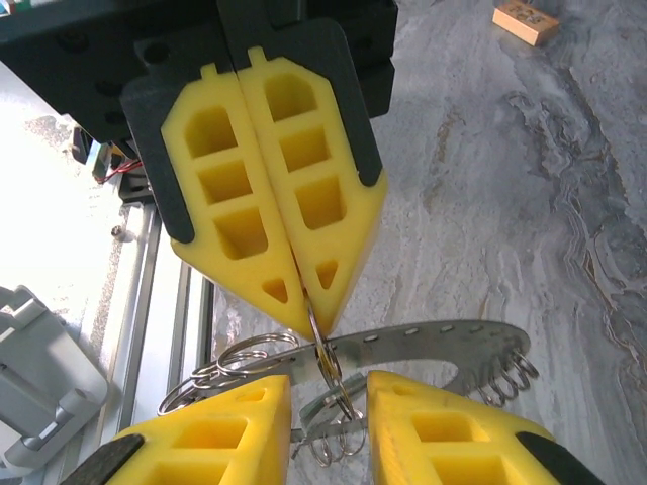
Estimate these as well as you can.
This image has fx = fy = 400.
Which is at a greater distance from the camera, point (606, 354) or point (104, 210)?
Point (104, 210).
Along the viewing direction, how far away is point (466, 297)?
26.3 centimetres.
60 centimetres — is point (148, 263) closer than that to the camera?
Yes.
